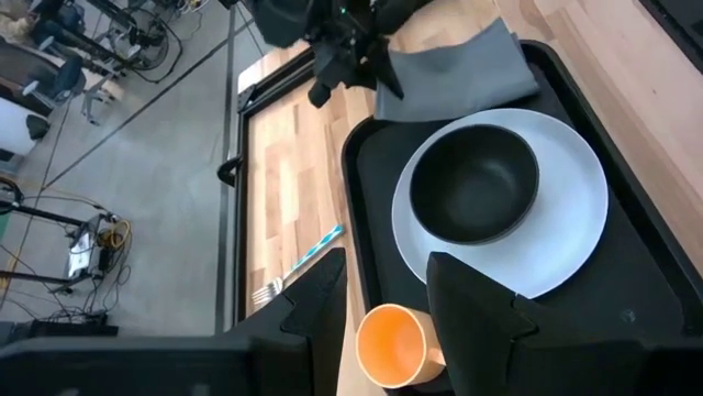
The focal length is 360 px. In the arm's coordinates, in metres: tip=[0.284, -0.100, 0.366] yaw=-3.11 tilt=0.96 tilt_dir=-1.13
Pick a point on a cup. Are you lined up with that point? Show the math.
Cup: pixel (399, 352)
Spot straight below the gripper: (531, 357)
Offset right in the picture ≈ -0.148 m
Offset up in the picture ≈ 0.011 m
Picture right, in the arm's axes = (cos(yaw), sin(yaw)) = (cos(-3.11), sin(-3.11)) = (-1.000, -0.032)
Picture up, in the arm's axes = (-sin(yaw), cos(yaw)) = (0.032, -1.000)
Move = offset right × picture right + offset up × picture up = -0.148 × (-1.000, -0.032) + 0.011 × (0.032, -1.000) = (0.148, -0.006) m
Target = tip + move = (0.284, -0.100) + (0.148, -0.006) = (0.432, -0.106) m
Distance to move = √(0.148² + (-0.006)²) = 0.148 m
Lined up (within 0.02 m)? 0.148 ≥ 0.02, so no
